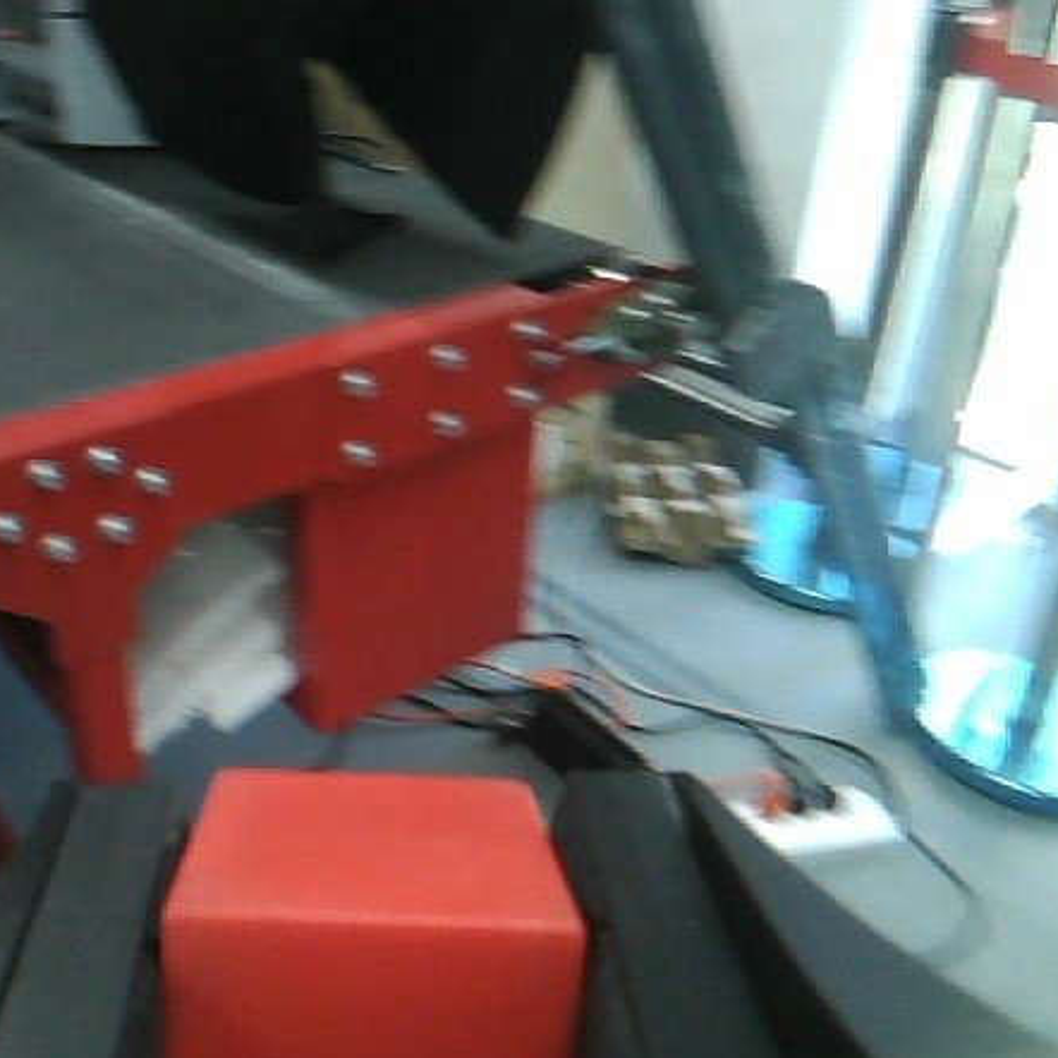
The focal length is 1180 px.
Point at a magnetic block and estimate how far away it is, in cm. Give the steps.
Location: (374, 932)
Edge pixels: (163, 959), (582, 959)
Size in the image = 582 - 163 = 419 px
True size: about 3.3 cm
Depth = focal length * true size / size in the image = 1180 * 3.3 / 419 = 9.3 cm
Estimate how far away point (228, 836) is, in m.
0.106
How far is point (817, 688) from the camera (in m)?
1.554
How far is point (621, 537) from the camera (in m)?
1.844
